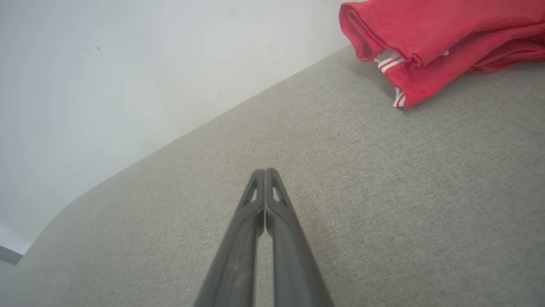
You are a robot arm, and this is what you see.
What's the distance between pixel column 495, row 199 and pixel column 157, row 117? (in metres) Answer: 0.712 metres
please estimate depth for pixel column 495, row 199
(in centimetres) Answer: 12.6 centimetres
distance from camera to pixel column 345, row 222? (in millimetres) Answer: 157 millimetres
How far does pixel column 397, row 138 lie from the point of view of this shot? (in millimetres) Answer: 185 millimetres
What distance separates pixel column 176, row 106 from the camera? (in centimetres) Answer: 60.6 centimetres
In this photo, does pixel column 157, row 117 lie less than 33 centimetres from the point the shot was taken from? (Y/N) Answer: N
